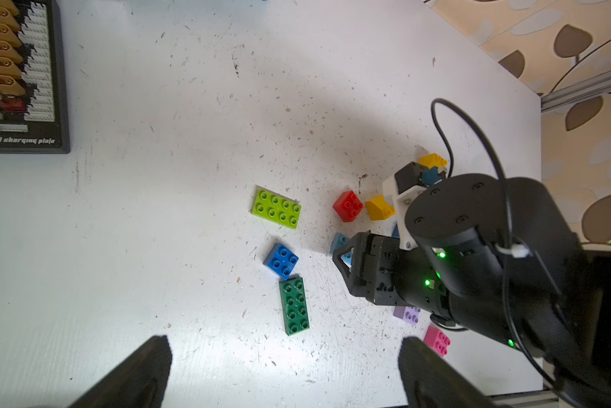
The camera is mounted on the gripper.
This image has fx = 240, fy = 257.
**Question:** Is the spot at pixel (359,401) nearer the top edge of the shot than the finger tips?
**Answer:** No.

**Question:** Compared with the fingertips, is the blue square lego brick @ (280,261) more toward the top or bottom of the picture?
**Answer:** Top.

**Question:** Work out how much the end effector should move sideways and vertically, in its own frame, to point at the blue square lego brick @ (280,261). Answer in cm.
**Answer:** Left: 0.6 cm / down: 9.5 cm.

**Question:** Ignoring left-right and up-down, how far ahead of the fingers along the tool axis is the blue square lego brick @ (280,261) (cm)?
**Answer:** 17.9 cm.

